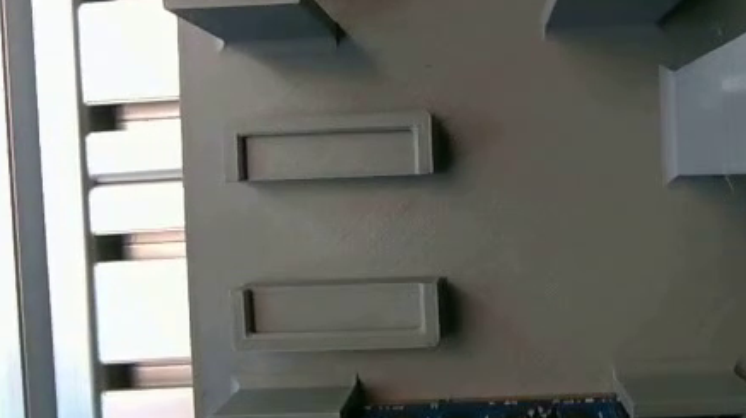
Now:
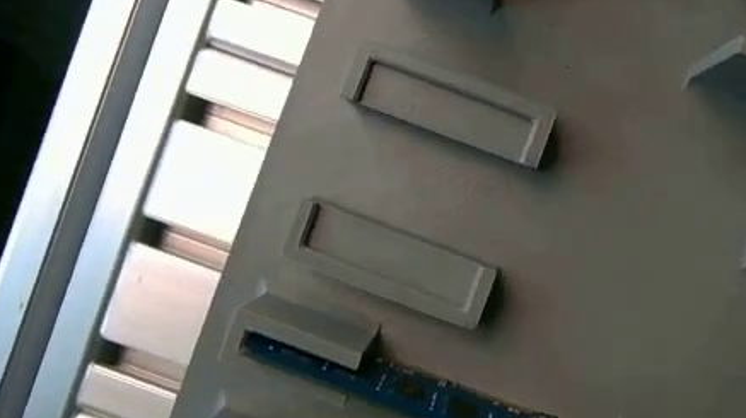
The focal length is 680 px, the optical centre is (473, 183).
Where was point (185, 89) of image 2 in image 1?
[91, 232]
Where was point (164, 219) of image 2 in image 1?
[124, 360]
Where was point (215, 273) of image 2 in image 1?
[189, 390]
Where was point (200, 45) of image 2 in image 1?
[88, 186]
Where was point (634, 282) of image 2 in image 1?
[573, 237]
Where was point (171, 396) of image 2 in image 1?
out of view
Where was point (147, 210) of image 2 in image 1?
[104, 358]
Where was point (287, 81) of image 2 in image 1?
[180, 185]
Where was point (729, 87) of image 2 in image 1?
[582, 22]
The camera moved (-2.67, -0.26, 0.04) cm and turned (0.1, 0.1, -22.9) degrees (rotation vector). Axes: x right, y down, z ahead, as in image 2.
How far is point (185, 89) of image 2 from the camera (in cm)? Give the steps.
Match in image 1: (91, 232)
Lens distortion: small
Without the rotation = (91, 232) rotated by (-0.1, -0.1, 22.9) degrees = (100, 80)
Parallax in x = 100 - 185 = -85 px
Pixels from centre = 100 - 473 = -373 px
Depth = (focal length * move right - pixels from centre * move ahead) / parallax = (680 * (-2.67) - (-373) * 0.04) / (-85) = (-1815.6 - (-14.92)) / (-85) = -1800.68 / (-85) = 21.2 cm
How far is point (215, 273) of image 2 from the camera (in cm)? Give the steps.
Match in image 1: (189, 390)
Lens distortion: small
Without the rotation = (189, 390) rotated by (-0.1, -0.1, 22.9) degrees = (129, 264)
Parallax in x = 129 - 215 = -86 px
Pixels from centre = 129 - 473 = -344 px
Depth = (focal length * move right - pixels from centre * move ahead) / parallax = (680 * (-2.67) - (-344) * 0.04) / (-86) = (-1815.6 - (-13.76)) / (-86) = -1801.84 / (-86) = 21.0 cm
